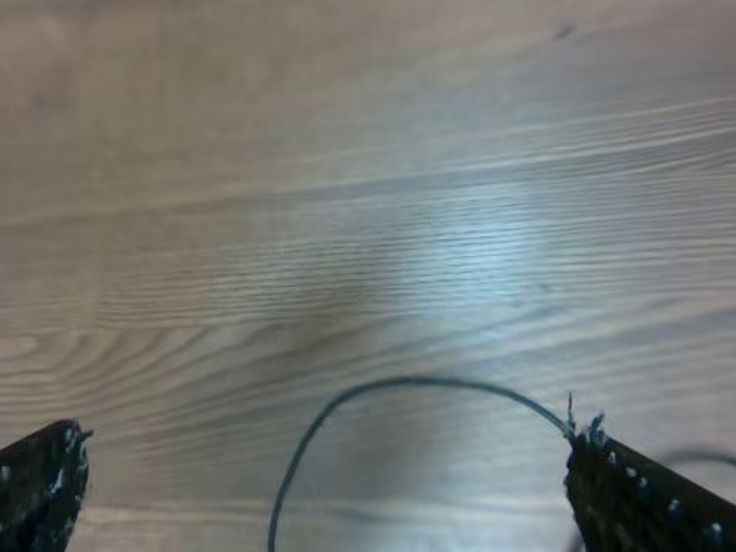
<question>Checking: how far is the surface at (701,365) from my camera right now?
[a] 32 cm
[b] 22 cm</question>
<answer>a</answer>
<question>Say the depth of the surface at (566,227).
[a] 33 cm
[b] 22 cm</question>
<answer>a</answer>
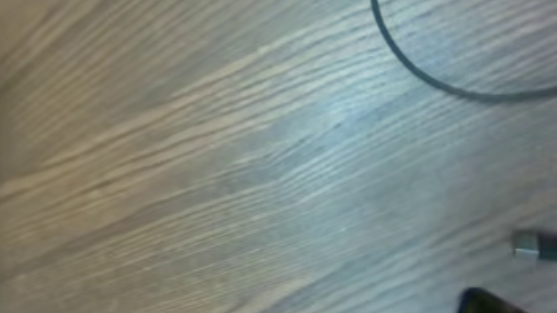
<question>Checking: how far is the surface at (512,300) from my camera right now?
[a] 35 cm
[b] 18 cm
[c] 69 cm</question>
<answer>a</answer>
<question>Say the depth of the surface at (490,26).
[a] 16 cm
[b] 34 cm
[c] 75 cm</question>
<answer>b</answer>
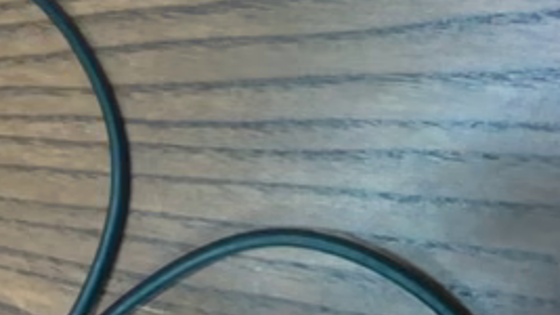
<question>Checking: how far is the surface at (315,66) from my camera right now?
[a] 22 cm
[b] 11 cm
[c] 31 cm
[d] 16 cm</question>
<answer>d</answer>
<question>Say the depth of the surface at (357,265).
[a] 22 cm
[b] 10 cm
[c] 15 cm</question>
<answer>c</answer>
